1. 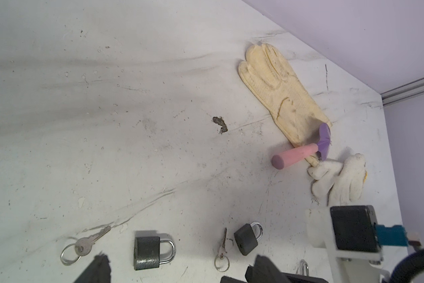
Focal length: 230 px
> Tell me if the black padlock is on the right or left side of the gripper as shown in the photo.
Left
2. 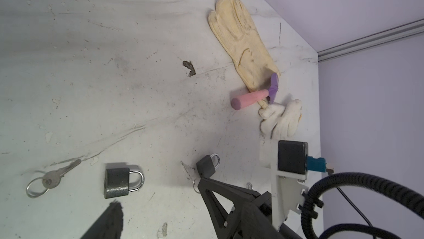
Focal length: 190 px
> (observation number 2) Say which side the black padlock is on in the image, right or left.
Left
